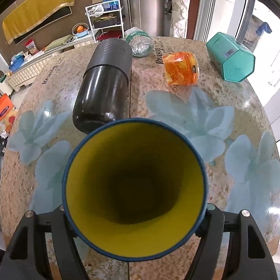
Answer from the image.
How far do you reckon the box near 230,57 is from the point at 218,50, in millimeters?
38 millimetres
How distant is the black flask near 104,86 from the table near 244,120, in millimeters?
260 millimetres
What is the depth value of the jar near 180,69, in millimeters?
188 millimetres
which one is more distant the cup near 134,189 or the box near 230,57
The box
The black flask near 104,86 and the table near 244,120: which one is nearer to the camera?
The black flask
